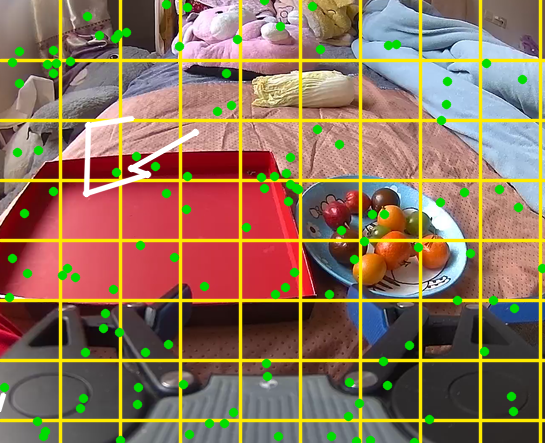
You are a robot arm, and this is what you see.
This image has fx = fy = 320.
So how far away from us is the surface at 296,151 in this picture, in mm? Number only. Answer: 477
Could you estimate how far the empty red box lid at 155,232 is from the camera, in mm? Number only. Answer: 326
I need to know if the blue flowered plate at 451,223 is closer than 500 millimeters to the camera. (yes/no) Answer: Yes.
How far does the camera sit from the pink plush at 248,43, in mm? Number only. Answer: 646
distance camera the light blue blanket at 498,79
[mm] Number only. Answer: 506
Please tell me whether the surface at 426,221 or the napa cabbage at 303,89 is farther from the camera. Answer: napa cabbage at 303,89
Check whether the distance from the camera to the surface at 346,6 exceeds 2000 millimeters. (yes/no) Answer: No.
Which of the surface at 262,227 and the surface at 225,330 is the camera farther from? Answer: surface at 262,227
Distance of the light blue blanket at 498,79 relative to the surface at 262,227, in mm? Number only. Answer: 618
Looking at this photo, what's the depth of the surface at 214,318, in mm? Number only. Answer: 235
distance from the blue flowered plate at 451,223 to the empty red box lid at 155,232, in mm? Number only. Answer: 347
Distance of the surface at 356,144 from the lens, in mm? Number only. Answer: 496
